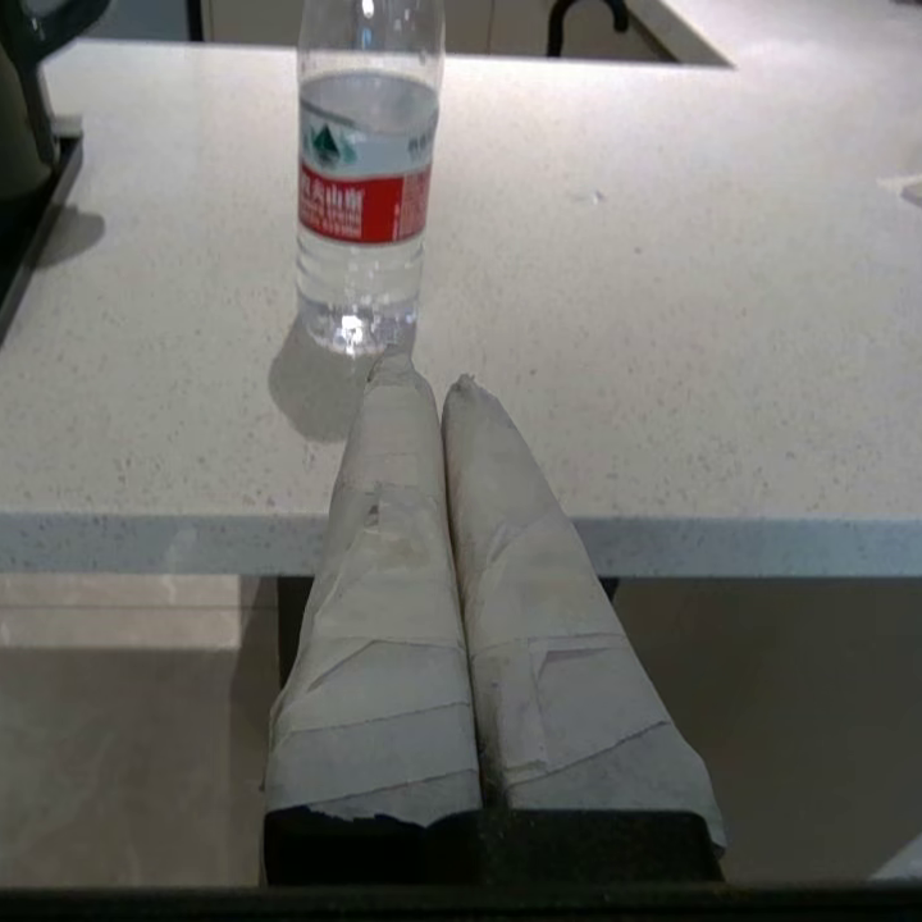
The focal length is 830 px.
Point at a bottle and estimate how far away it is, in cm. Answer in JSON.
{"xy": [372, 40], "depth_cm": 31.0}
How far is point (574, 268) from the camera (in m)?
0.462
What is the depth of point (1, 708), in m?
1.200
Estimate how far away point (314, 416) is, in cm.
36.3
